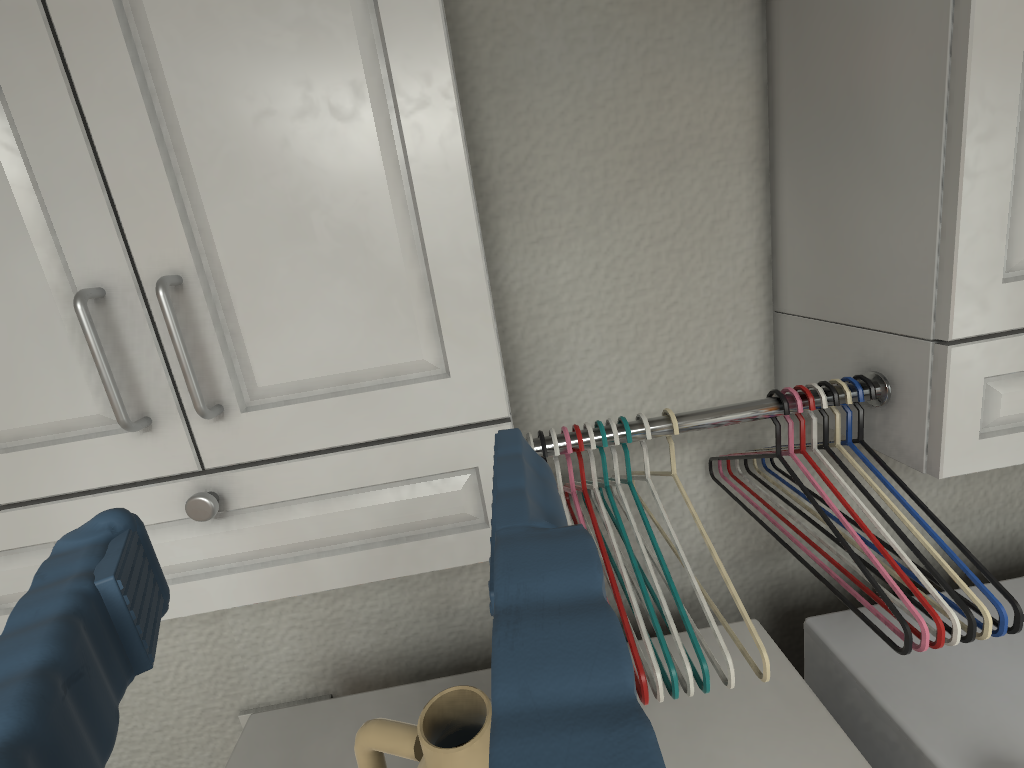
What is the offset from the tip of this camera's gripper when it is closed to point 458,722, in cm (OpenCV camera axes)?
(-2.9, 18.0, 12.8)

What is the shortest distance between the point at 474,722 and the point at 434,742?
2.7cm

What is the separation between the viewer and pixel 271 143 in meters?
0.422

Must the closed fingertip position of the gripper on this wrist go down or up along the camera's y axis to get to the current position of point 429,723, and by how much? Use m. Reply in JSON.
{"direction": "down", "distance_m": 0.170}

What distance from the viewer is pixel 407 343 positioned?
47.2 centimetres

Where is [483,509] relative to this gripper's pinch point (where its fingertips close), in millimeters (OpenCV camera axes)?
(-25, 96, 334)

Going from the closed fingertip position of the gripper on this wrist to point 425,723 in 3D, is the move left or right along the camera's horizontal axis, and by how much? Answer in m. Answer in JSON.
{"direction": "left", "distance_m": 0.047}

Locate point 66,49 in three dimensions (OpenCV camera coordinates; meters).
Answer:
(-0.349, -0.262, 0.395)

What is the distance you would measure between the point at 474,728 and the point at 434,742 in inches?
1.50

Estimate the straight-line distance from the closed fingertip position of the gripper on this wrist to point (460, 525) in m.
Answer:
0.360

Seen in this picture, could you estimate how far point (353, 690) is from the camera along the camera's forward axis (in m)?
0.934

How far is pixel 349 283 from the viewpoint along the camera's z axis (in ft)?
1.491

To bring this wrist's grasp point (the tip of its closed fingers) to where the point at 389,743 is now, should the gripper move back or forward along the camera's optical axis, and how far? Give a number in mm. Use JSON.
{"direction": "forward", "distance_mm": 129}

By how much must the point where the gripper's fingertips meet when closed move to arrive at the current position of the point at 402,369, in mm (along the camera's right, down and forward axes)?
(-100, -48, 290)

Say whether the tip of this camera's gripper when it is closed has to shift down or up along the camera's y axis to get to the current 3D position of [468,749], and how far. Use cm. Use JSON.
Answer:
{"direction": "down", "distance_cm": 16.5}

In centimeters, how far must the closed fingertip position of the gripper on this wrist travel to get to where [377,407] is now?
31.9

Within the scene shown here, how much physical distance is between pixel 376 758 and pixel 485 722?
0.374 ft

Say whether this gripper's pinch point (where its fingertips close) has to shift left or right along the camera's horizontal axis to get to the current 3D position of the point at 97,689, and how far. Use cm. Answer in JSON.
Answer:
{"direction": "left", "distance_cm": 9.1}

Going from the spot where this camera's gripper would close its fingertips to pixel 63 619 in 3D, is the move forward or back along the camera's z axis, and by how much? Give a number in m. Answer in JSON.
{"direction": "back", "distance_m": 0.075}

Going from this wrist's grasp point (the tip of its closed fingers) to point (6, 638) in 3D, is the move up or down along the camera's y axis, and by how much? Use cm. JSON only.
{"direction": "down", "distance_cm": 2.2}
